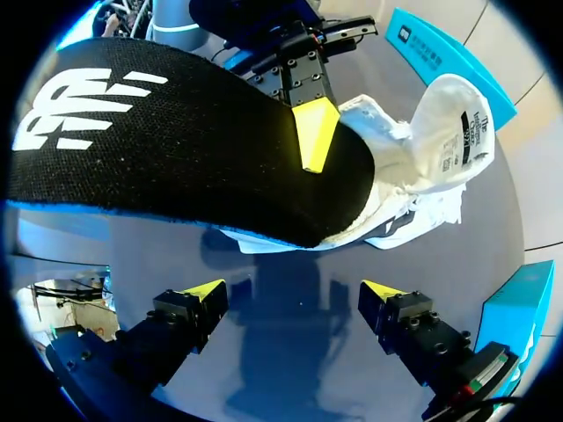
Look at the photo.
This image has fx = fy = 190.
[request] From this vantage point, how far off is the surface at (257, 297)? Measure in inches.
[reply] ~7.2 inches
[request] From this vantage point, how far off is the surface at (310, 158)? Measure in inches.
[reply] ~3.5 inches
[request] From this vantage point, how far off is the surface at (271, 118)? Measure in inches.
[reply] ~2.9 inches
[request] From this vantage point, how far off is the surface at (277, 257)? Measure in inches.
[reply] ~7.6 inches
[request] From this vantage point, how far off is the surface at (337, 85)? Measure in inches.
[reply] ~9.8 inches
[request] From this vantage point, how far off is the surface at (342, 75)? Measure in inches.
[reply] ~10.2 inches
